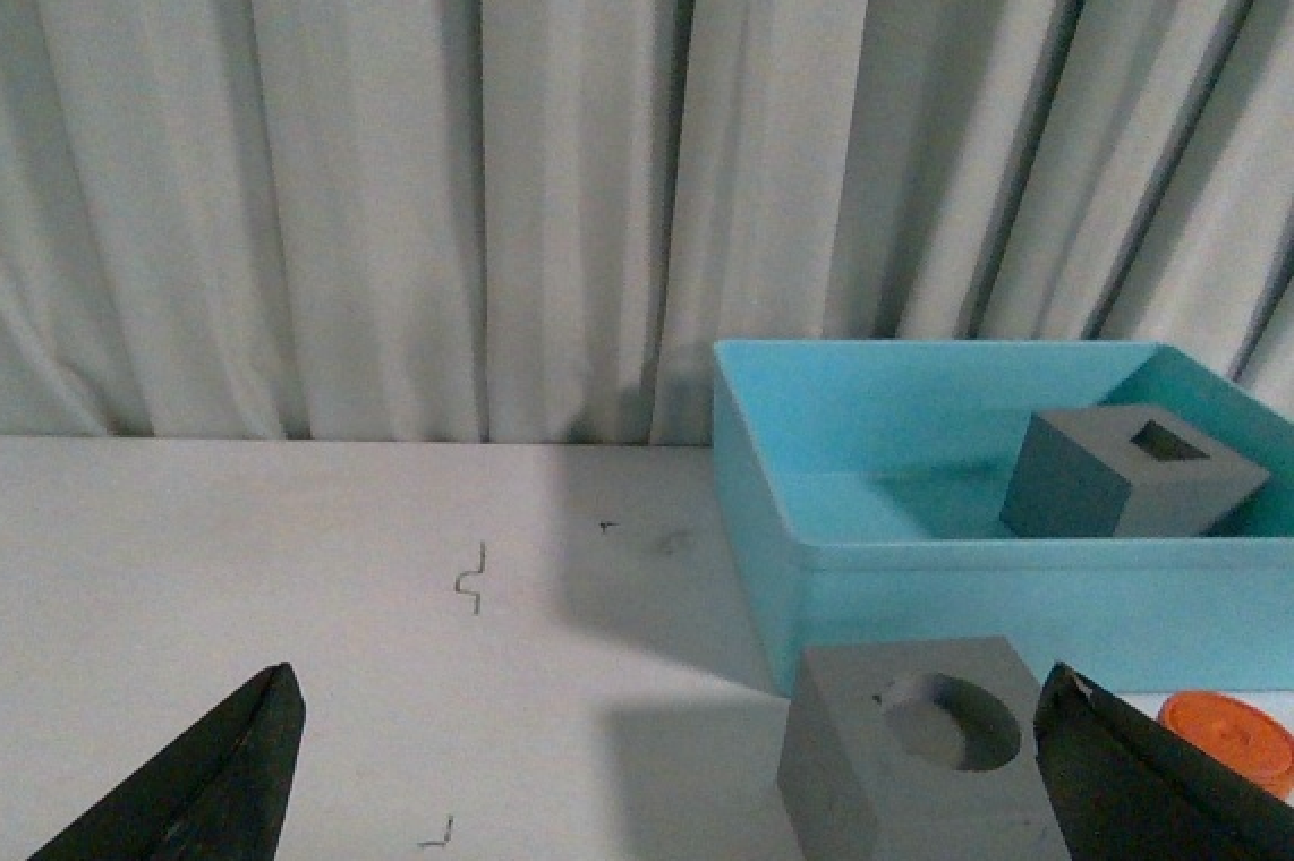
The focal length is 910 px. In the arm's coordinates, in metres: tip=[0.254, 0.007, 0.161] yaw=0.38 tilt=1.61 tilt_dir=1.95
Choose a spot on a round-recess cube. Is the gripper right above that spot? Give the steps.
Round-recess cube: at (934, 823)
Spot straight below the gripper: below the image
Error right in the image ≈ 0.119 m
Error up in the image ≈ 0.132 m
Image right, in the arm's axes = (cos(yaw), sin(yaw)) = (cos(0.38), sin(0.38)) = (0.929, 0.371)
Image up, in the arm's axes = (-sin(yaw), cos(yaw)) = (-0.371, 0.929)
Move = error right × image right + error up × image up = 0.119 × (0.929, 0.371) + 0.132 × (-0.371, 0.929) = (0.062, 0.167) m
New position = tip + move = (0.254, 0.007) + (0.062, 0.167) = (0.316, 0.174) m
Length of the move = √(0.062² + 0.167²) = 0.178 m
Lined up (within 0.02 m)? 0.178 ≥ 0.02, so no
